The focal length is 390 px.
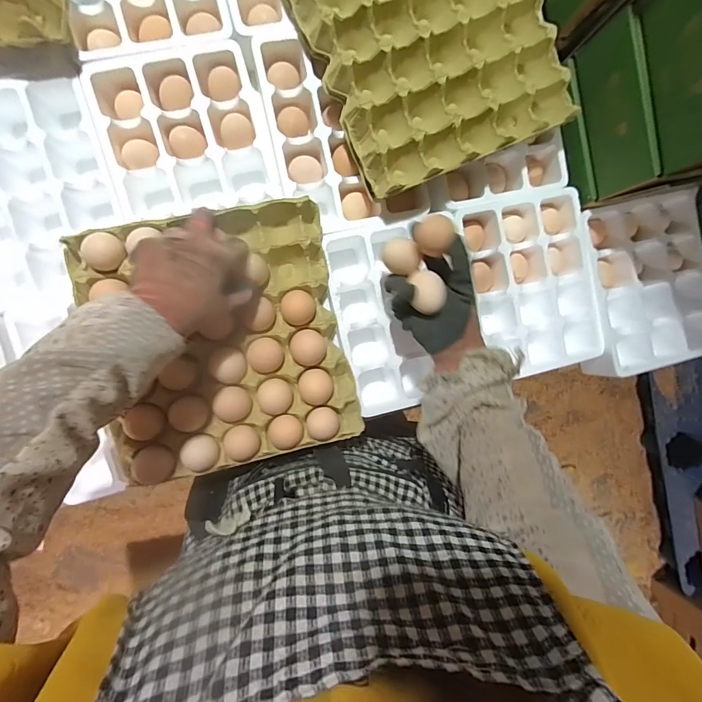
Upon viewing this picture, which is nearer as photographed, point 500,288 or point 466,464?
point 466,464

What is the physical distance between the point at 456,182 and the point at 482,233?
0.080 meters

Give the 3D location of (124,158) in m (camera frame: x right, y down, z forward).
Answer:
(-0.275, -0.234, 0.473)

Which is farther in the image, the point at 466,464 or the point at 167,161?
the point at 167,161

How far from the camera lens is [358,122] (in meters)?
0.453

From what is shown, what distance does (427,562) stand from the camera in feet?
0.793

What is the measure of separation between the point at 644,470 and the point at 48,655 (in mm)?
2252

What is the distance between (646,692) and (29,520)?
36.5cm

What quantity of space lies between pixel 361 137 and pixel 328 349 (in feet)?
0.841

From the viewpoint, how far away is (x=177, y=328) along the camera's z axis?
0.335m

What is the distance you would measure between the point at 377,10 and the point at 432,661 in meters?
0.597

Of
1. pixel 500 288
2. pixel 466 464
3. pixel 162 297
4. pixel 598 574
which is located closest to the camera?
pixel 598 574

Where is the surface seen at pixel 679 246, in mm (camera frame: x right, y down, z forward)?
(513, -163, 610)

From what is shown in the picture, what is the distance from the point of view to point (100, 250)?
16.44 inches

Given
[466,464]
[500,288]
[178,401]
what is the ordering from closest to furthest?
[466,464], [178,401], [500,288]

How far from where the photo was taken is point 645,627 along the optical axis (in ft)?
0.647

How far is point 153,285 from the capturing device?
0.333 meters

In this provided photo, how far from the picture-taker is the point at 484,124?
481 millimetres

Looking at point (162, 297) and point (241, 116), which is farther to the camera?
point (241, 116)

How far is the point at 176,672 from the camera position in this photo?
190 mm

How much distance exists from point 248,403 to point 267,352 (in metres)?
0.064

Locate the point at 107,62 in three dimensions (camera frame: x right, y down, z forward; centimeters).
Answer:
(-27.6, -32.7, 44.3)

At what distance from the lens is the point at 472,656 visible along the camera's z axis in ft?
0.617
